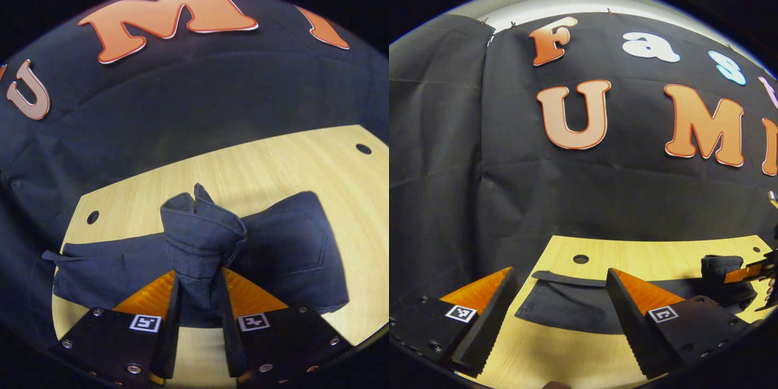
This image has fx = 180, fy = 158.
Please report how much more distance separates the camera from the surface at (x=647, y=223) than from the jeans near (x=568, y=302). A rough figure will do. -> The difference in camera distance, the surface at (x=647, y=223) minus the jeans near (x=568, y=302), is 31 cm.
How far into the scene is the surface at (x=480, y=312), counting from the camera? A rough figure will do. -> From where the picture was taken, the surface at (x=480, y=312) is about 6 cm away.
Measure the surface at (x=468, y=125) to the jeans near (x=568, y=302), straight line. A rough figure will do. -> As the crow flies, the surface at (x=468, y=125) to the jeans near (x=568, y=302) is 78 cm.
